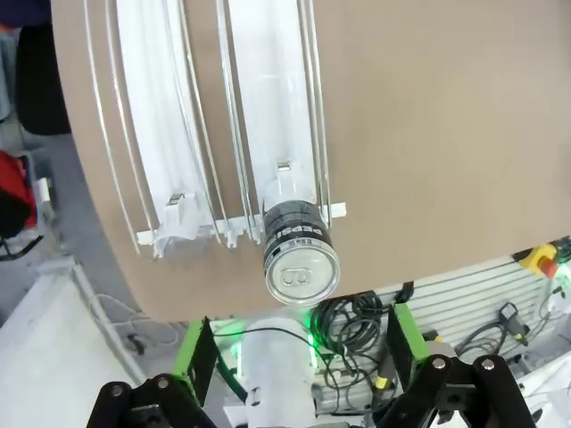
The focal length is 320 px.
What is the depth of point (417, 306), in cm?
64.9
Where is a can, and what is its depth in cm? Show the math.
Position in the image: (300, 256)
Opposite edges: (264, 253), (334, 252)
Size in pixels = √((334 - 264)² + (253 - 252)²) = 70 px
Real size ≈ 5.2 cm
Depth = focal length · real size / size in pixels = 320 · 5.2 / 70 = 23.8 cm
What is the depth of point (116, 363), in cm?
157.8
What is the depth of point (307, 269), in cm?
23.0
